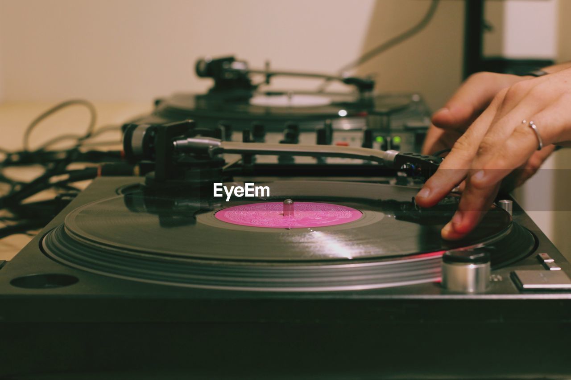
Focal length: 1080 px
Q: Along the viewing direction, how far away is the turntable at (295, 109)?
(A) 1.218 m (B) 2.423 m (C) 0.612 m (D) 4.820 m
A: A
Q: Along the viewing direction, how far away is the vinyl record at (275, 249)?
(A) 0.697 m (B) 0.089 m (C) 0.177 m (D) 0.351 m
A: A
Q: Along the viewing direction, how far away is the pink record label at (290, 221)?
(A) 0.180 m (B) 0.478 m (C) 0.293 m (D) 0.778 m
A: D
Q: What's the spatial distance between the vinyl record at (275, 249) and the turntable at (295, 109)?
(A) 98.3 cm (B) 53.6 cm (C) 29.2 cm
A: B
